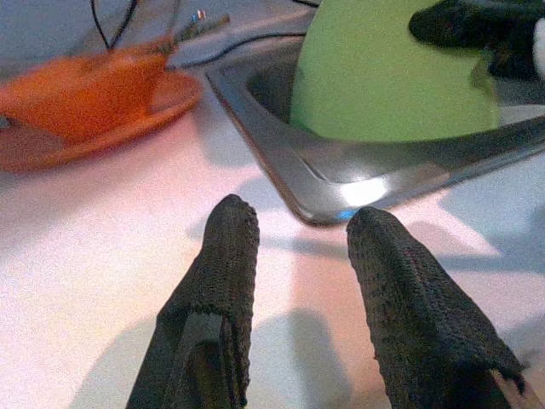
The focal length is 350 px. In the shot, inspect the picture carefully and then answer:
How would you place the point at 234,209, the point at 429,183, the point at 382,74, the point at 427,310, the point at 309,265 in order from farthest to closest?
the point at 382,74, the point at 429,183, the point at 309,265, the point at 234,209, the point at 427,310

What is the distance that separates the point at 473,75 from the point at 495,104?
21 mm

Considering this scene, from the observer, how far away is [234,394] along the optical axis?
6.4 cm

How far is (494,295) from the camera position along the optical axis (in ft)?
0.384

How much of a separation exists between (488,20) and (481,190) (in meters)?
0.088

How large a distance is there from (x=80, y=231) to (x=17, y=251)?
0.117 ft

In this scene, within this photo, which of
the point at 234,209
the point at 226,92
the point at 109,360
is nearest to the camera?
the point at 234,209

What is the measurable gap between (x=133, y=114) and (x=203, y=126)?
68mm

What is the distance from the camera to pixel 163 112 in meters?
0.322

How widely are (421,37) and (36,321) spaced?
0.821 ft

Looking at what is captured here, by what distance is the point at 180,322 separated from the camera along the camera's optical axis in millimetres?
62

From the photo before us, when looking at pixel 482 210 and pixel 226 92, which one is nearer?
pixel 482 210

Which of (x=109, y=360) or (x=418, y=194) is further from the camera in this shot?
(x=418, y=194)

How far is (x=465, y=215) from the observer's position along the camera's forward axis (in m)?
0.149

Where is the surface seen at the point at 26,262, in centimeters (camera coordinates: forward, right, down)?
(18.3, -13.2, 3.0)

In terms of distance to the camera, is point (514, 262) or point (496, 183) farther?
point (496, 183)

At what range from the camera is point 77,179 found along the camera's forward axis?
25.1 cm

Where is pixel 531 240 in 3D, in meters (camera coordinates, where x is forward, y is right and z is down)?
(0.132, 0.099, 0.013)

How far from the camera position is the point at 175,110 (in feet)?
1.065

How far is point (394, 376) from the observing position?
7.1cm

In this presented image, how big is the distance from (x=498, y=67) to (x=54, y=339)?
249 millimetres

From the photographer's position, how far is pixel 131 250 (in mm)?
171

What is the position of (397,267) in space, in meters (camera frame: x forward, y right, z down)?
(0.072, 0.026, 0.013)
